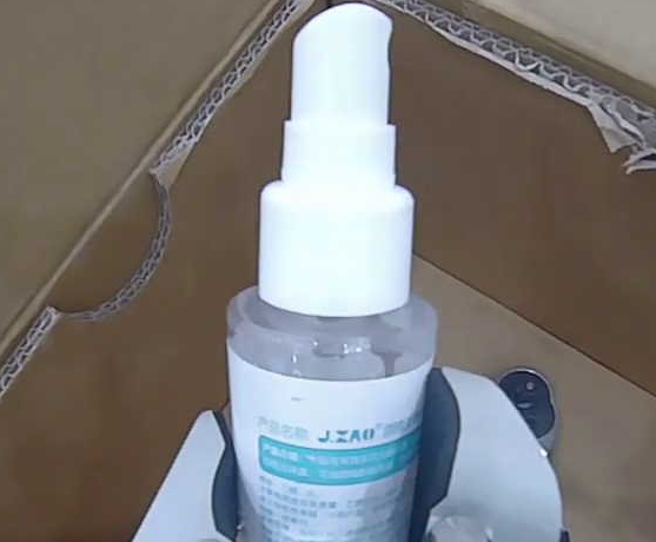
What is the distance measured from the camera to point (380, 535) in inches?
3.91

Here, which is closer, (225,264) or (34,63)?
(34,63)

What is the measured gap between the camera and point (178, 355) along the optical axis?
232 millimetres

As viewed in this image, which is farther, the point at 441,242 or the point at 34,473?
the point at 441,242

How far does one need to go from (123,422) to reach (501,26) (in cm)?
19.2

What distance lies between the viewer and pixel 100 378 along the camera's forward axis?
19.8 cm

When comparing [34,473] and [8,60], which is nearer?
[8,60]

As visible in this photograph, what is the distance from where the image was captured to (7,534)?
191mm

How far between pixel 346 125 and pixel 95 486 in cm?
20.0

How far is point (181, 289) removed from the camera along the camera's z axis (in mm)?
213

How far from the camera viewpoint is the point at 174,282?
0.683 ft

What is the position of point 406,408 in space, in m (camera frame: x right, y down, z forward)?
(0.013, 0.024, 0.096)

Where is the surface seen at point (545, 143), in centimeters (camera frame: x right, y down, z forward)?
(6.9, -3.9, 18.7)

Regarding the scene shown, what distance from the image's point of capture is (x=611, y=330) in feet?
0.822

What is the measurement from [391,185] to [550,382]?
22.6cm

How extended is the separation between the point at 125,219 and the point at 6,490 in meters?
0.098

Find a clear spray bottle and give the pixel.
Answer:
[326, 475]

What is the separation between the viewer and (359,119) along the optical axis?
3.66 inches
